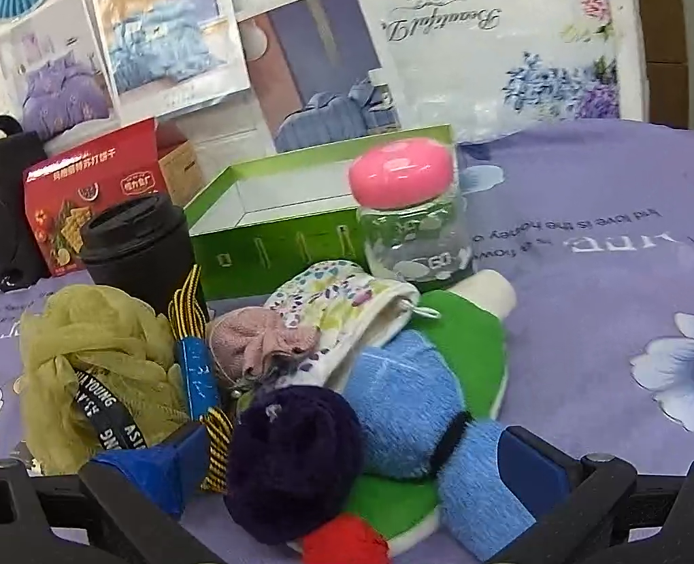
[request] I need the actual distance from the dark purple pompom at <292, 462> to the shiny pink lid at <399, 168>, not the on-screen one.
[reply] 18.1 centimetres
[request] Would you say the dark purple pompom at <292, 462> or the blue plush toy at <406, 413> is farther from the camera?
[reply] the blue plush toy
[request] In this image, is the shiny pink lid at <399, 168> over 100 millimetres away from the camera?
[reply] yep
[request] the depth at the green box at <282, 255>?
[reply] 42.8 centimetres
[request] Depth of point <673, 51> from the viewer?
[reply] 128.8 centimetres
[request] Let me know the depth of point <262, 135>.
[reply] 68.2 centimetres
